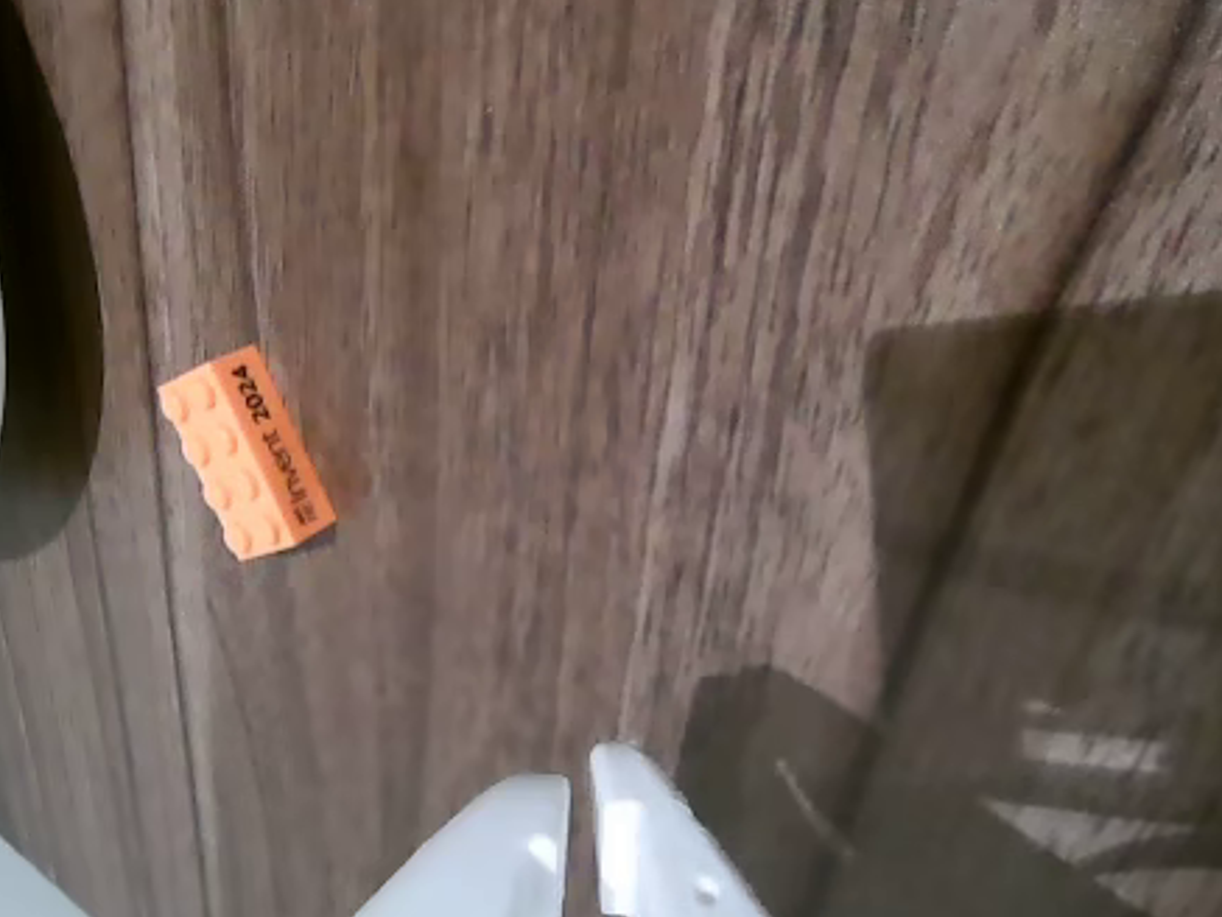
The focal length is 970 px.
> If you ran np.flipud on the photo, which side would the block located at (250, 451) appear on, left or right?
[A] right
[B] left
B
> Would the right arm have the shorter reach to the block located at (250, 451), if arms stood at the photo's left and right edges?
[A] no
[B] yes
A
